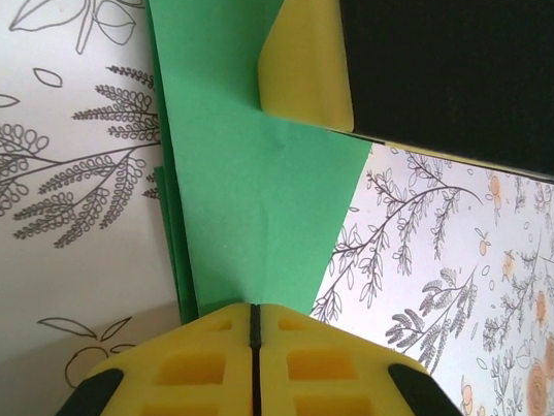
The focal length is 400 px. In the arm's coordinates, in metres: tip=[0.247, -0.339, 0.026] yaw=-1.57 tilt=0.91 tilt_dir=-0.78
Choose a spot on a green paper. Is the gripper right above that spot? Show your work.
Green paper: pixel (266, 184)
Going straight down, the gripper lands at: (224, 315)
Offset right in the image: about 0.011 m
Offset up in the image: about 0.034 m
Image right, in the arm's axes = (cos(yaw), sin(yaw)) = (cos(-1.57), sin(-1.57)) = (0.001, -1.000)
Image up, in the arm's axes = (-sin(yaw), cos(yaw)) = (1.000, 0.001)
Move = offset right * image right + offset up * image up = 0.011 * (0.001, -1.000) + 0.034 * (1.000, 0.001) = (0.034, -0.011) m
New position = tip + move = (0.247, -0.339) + (0.034, -0.011) = (0.281, -0.350) m
Length of the move = sqrt(0.034^2 + (-0.011)^2) = 0.036 m
Lined up (within 0.02 m)? 0.036 >= 0.02, so no
